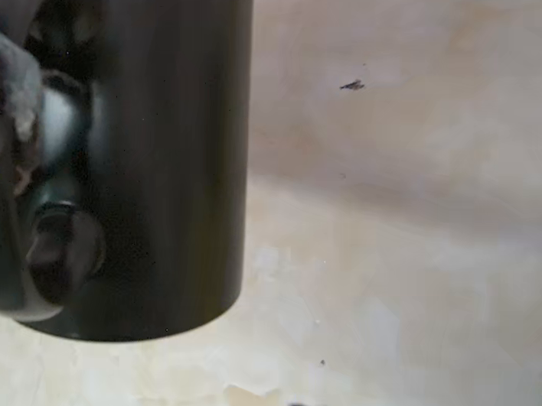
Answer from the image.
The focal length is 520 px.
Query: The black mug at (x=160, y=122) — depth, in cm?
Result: The black mug at (x=160, y=122) sits about 11.9cm away.
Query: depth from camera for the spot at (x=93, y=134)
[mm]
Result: Roughly 114mm.
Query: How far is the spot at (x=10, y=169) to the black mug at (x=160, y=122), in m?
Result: It's about 0.047m.
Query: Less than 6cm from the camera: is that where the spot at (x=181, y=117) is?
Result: no
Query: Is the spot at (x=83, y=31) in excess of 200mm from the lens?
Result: no
